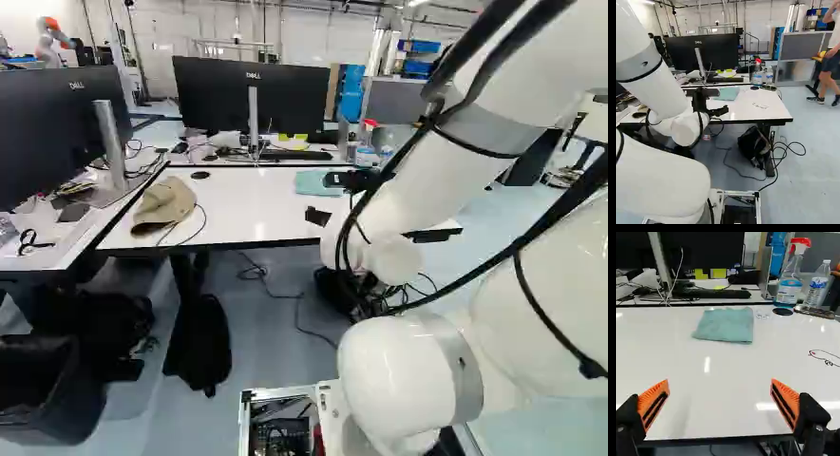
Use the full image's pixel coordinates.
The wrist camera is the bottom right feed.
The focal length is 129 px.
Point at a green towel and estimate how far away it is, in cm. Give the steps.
Position in the image: (726, 326)
Endpoints: (698, 323), (753, 325)
Size in pixels = √((753 - 698)² + (325 - 323)²) = 55 px
True size ≈ 20.7 cm
Distance = focal length · true size / size in pixels = 129 · 20.7 / 55 = 48.6 cm
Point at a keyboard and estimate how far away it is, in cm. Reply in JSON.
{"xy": [713, 293], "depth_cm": 73.5}
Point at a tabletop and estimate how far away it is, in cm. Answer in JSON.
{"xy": [687, 358], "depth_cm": 34.4}
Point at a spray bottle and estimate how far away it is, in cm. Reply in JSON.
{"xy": [790, 280], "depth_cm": 57.0}
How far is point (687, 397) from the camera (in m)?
0.255
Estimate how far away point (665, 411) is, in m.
0.234
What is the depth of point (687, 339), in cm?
41.3
